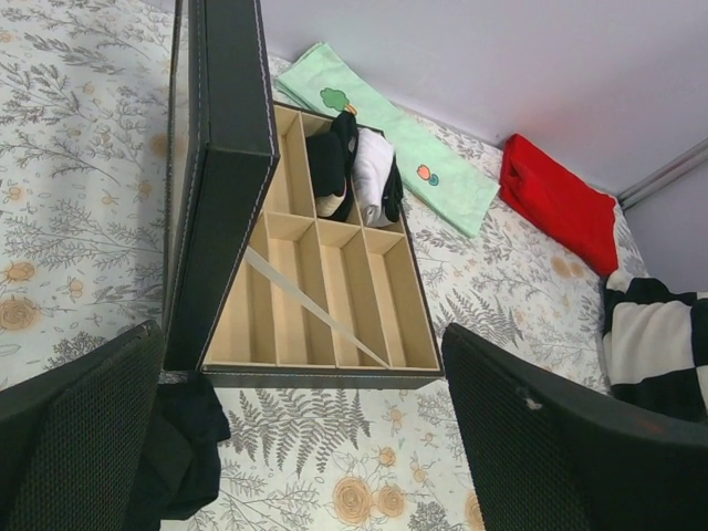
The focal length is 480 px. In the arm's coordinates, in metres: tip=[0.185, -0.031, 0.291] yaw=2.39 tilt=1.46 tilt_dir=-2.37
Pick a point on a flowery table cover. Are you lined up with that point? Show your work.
Flowery table cover: pixel (3, 179)
Spot straight below the gripper: (179, 459)
Gap right in the image ~ -0.184 m
Gap up in the image ~ 0.238 m
Image right, in the arm's axes = (cos(yaw), sin(yaw)) = (cos(2.39), sin(2.39)) = (-0.731, 0.683)
Image up, in the arm's axes = (-sin(yaw), cos(yaw)) = (-0.683, -0.731)
Move = gap right * image right + gap up * image up = -0.184 * (-0.731, 0.683) + 0.238 * (-0.683, -0.731) = (-0.028, -0.300) m
New position = tip + move = (0.185, -0.031) + (-0.028, -0.300) = (0.157, -0.331) m
Distance to move = sqrt((-0.028)**2 + (-0.300)**2) = 0.301 m
Lined up (within 0.02 m)? 0.301 >= 0.02, so no
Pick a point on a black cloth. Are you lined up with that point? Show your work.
Black cloth: pixel (176, 483)
Spot straight below the gripper: (179, 459)
Gap right in the image ~ 0.000 m
Gap up in the image ~ -0.015 m
Image right, in the arm's axes = (cos(yaw), sin(yaw)) = (cos(2.39), sin(2.39)) = (-0.731, 0.683)
Image up, in the arm's axes = (-sin(yaw), cos(yaw)) = (-0.683, -0.731)
Move = gap right * image right + gap up * image up = 0.000 * (-0.731, 0.683) + (-0.015) * (-0.683, -0.731) = (0.010, 0.011) m
New position = tip + move = (0.185, -0.031) + (0.010, 0.011) = (0.195, -0.020) m
Distance to move = sqrt(0.010**2 + 0.011**2) = 0.015 m
Lined up (within 0.02 m)? 0.015 < 0.02, so yes
